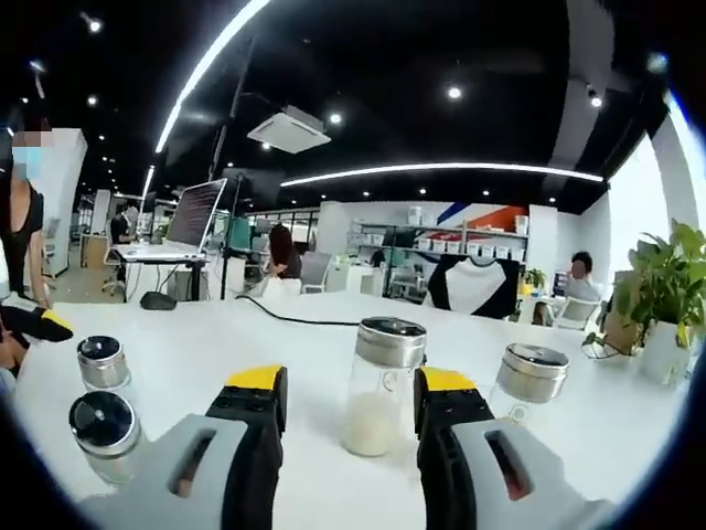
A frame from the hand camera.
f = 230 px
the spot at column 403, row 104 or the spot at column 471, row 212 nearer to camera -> the spot at column 403, row 104
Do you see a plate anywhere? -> no
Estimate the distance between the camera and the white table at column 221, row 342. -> 0.33 m
